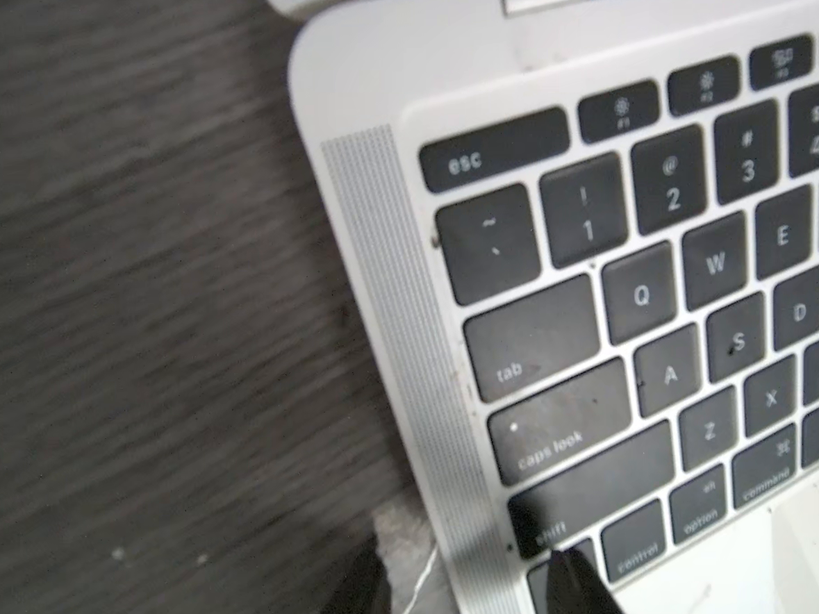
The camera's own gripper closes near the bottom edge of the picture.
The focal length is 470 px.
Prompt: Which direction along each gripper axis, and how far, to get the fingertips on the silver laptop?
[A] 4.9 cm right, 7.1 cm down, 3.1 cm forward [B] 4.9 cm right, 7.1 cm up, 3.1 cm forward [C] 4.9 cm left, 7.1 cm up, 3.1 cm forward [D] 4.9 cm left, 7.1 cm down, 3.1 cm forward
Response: [B]

